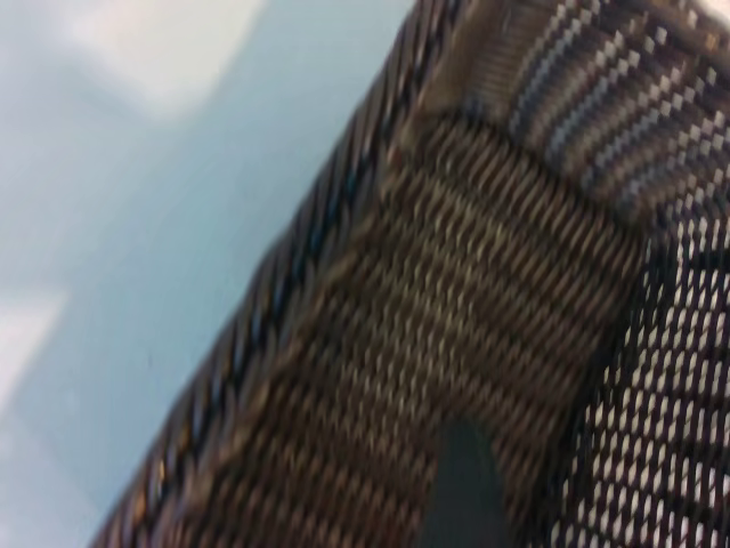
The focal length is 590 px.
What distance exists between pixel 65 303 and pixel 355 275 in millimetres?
124

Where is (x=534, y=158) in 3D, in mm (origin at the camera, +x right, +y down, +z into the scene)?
(78, -49, 286)

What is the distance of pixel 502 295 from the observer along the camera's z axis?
0.921 feet

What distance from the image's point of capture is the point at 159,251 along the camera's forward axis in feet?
0.860

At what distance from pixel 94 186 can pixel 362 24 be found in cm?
14.5

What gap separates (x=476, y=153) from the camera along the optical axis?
27.9cm

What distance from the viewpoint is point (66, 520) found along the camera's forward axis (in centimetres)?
25.1

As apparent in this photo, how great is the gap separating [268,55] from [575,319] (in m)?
0.193

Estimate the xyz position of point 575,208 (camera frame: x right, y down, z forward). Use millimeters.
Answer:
(100, -25, 291)

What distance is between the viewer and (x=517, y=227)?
0.283 metres

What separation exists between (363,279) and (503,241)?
7.1 cm

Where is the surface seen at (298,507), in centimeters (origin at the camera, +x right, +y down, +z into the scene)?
(-3.2, 10.7, 25.5)

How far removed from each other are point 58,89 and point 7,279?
0.083 meters

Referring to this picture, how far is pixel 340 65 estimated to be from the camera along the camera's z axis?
0.929 feet

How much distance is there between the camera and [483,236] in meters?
0.279

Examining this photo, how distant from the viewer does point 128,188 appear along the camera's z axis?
0.852 feet

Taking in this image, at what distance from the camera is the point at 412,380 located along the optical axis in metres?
0.269

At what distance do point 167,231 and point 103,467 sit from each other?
10.5 cm
